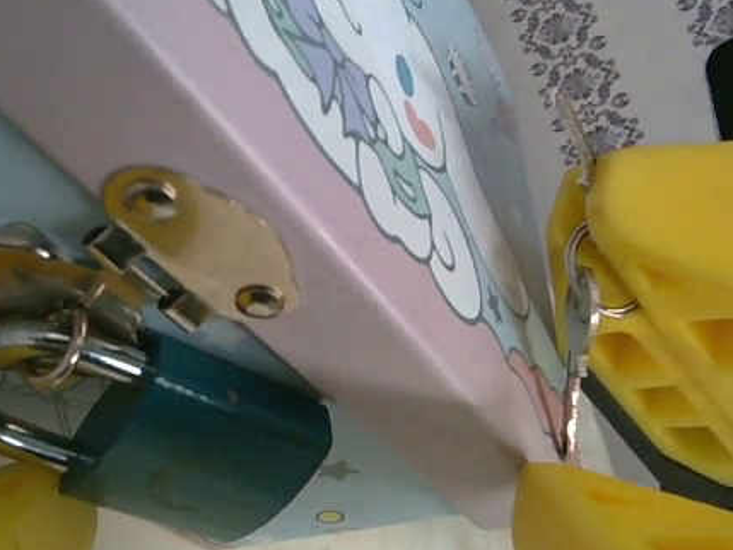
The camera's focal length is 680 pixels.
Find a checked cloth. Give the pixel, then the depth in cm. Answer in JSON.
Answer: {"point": null, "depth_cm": null}
Point to a key, then give the depth in cm. Answer in JSON.
Answer: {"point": [581, 327], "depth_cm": 11.3}
Find the depth of the padlock seen at (199, 429). [cm] Answer in JSON.
Answer: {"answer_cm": 7.4}
